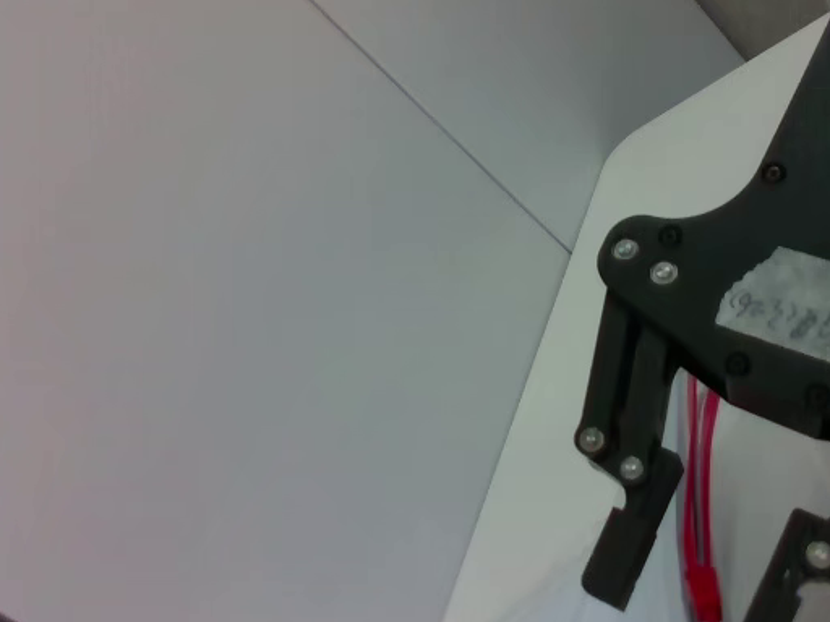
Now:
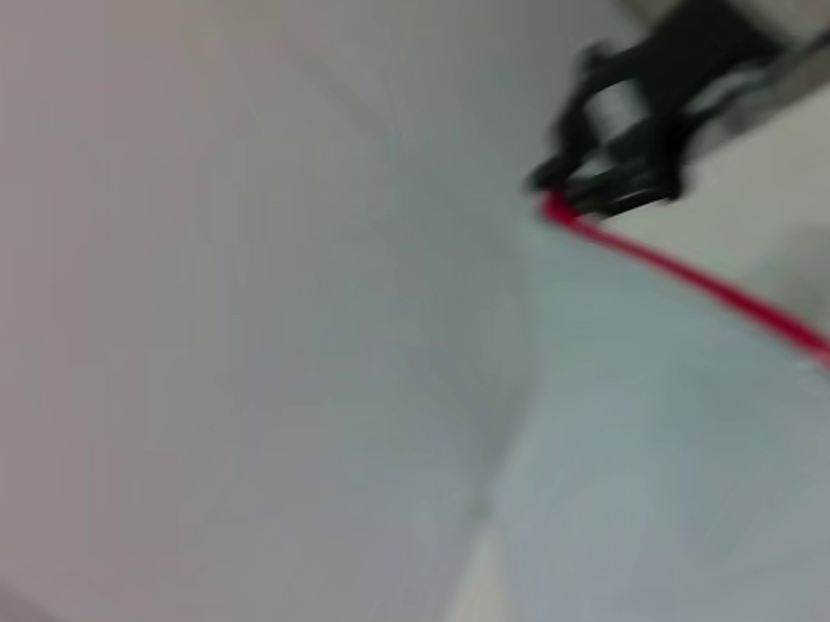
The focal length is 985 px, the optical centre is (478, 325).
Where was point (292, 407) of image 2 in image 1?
[259, 387]
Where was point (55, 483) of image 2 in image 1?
[10, 493]
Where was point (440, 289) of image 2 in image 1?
[404, 247]
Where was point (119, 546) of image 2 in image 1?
[86, 553]
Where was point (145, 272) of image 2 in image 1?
[86, 256]
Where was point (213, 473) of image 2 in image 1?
[180, 465]
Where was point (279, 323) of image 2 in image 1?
[237, 298]
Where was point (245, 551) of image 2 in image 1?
[222, 544]
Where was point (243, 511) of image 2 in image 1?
[217, 501]
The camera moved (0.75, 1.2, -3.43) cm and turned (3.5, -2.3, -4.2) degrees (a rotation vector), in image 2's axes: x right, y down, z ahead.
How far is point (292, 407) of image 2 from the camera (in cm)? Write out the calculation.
In image 1: (259, 387)
Lens distortion: small
Corrected for the turn = (259, 387) rotated by (-3.5, 2.3, 4.2) degrees = (293, 432)
Disparity in y = 432 − 407 = 25 px
Pixels from centre = 432 − 325 = 107 px
Depth = (focal length × move down − pixels from centre × move ahead) / disparity = (985 × 1.2 − 107 × (-3.43)) / 25 = (1182 − (-367.01)) / 25 = 1549.01 / 25 = 62.0 cm
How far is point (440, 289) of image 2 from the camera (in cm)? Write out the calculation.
In image 1: (404, 247)
Lens distortion: small
Corrected for the turn = (404, 247) rotated by (-3.5, 2.3, 4.2) degrees = (447, 304)
Disparity in y = 304 − 289 = 15 px
Pixels from centre = 304 − 325 = -21 px
Depth = (focal length × move down − pixels from centre × move ahead) / disparity = (985 × 1.2 − (-21) × (-3.43)) / 15 = (1182 − 72.03) / 15 = 1109.97 / 15 = 74.0 cm
